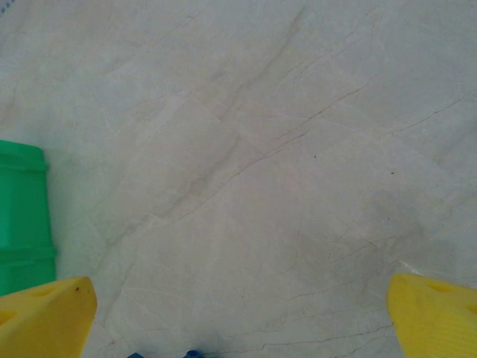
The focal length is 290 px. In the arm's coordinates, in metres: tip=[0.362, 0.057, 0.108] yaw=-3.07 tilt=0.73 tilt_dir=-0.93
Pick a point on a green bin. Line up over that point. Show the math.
Green bin: at (27, 250)
Spot straight below the gripper: (308, 257)
Gap right in the picture ≈ -0.239 m
Gap up in the picture ≈ -0.001 m
Picture right, in the arm's axes = (cos(yaw), sin(yaw)) = (cos(-3.07), sin(-3.07)) = (-0.997, -0.072)
Picture up, in the arm's axes = (-sin(yaw), cos(yaw)) = (0.072, -0.997)
Move = gap right × picture right + gap up × picture up = -0.239 × (-0.997, -0.072) + (-0.001) × (0.072, -0.997) = (0.238, 0.018) m
Goal = tip + move = (0.362, 0.057) + (0.238, 0.018) = (0.600, 0.075) m
Distance to move = √(0.238² + 0.018²) = 0.239 m
Lined up already (within 0.02 m)? 0.239 ≥ 0.02, so no
